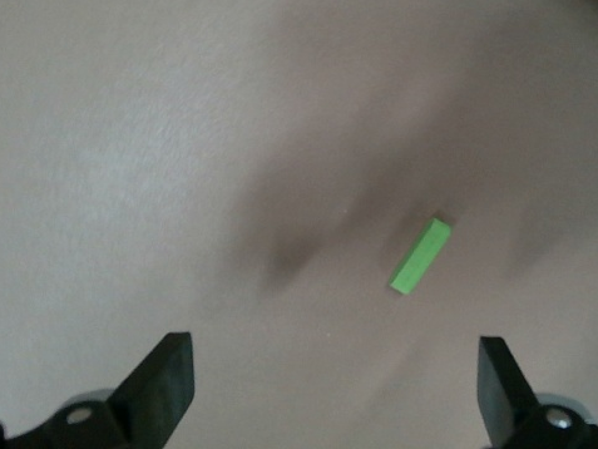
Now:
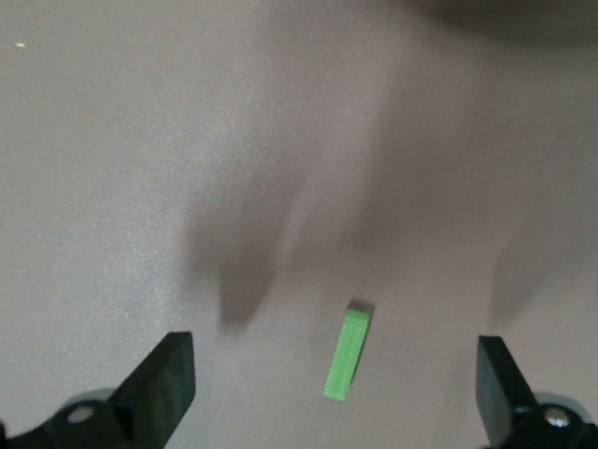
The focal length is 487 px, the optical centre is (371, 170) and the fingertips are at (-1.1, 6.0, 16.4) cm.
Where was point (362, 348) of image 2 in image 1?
[439, 252]
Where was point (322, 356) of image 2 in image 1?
[398, 252]
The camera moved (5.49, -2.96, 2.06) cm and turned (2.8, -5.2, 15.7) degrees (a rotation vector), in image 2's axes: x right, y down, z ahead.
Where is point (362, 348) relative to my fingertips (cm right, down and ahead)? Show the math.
In image 1: (439, 252)
Lens distortion: small
Corrected for the turn = (439, 252) rotated by (-2.8, 5.2, -15.7) degrees = (509, 250)
Shift in x = 509 - 362 = 147 px
Pixels from centre = 509 - 371 = 138 px
Depth = (focal length × move right - pixels from centre × move ahead) / shift = (487 × 5.49 - 138 × 2.06) / 147 = (2673.63 - 284.28) / 147 = 2389.35 / 147 = 16.3 cm
Right of the camera = (x - centre x) × depth / focal length = (362 - 371) × 16.3 / 487 = -0.3 cm
Down from the camera = (y - centre y) × depth / focal length = (348 - 170) × 16.3 / 487 = 6.0 cm
Offset = (right, down, depth) - fingertips = (-0.3, 6.0, 16.3) - (-1.1, 6.0, 16.4) = (0.8, 0.0, -0.1) cm
Between the fingers? yes
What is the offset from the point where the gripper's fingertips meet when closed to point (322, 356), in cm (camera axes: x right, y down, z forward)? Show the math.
In image 1: (398, 252)
Lens distortion: small
Corrected for the turn = (398, 252) rotated by (-2.8, 5.2, -15.7) degrees = (468, 261)
Shift in x = 468 - 322 = 146 px
Pixels from centre = 468 - 371 = 97 px
Depth = (focal length × move right - pixels from centre × move ahead) / shift = (487 × 5.49 - 97 × 2.06) / 146 = (2673.63 - 199.82) / 146 = 2473.81 / 146 = 16.9 cm
Right of the camera = (x - centre x) × depth / focal length = (322 - 371) × 16.9 / 487 = -1.7 cm
Down from the camera = (y - centre y) × depth / focal length = (356 - 170) × 16.9 / 487 = 6.5 cm
Offset = (right, down, depth) - fingertips = (-1.7, 6.5, 16.9) - (-1.1, 6.0, 16.4) = (-0.6, 0.5, 0.5) cm
Between the fingers? yes
